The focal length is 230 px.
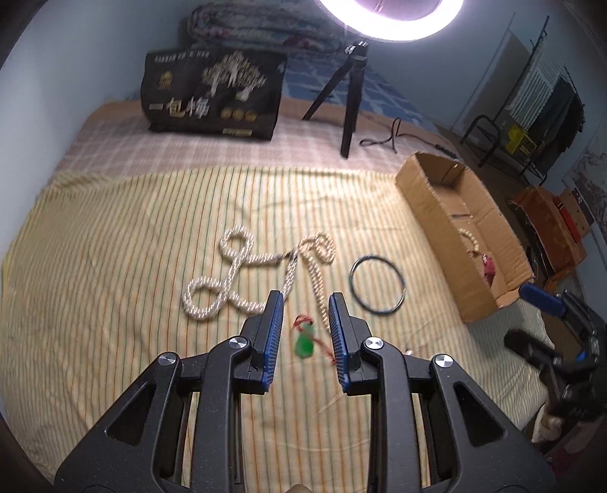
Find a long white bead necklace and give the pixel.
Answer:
(234, 272)

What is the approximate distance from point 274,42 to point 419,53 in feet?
3.89

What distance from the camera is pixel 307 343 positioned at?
196 mm

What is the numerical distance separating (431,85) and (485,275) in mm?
1931

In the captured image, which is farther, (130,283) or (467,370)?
(467,370)

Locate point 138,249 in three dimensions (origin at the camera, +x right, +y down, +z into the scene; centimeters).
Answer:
(-17.5, 1.1, 20.2)

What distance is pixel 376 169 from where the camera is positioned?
376 millimetres

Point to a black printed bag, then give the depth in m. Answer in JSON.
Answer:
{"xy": [213, 94], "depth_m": 0.284}

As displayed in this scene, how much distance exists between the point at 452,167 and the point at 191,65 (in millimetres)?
478

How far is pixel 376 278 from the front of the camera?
0.821 ft

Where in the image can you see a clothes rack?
(531, 99)

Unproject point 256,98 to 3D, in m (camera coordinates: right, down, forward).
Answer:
(-0.071, -0.207, 0.296)

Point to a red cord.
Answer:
[325, 349]

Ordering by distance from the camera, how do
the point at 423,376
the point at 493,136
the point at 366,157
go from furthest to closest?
the point at 493,136 > the point at 366,157 > the point at 423,376

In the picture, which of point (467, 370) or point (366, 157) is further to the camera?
point (366, 157)

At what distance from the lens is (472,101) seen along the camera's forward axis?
145.0 centimetres

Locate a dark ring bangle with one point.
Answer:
(377, 284)

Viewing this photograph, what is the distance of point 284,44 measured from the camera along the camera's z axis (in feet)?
2.52

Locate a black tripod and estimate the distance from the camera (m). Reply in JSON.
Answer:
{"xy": [350, 99], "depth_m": 0.329}

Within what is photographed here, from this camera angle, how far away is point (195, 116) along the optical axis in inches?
11.87

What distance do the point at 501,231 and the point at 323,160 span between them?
1.118 feet

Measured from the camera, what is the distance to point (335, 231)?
0.28 meters

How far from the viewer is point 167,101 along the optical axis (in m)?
0.28
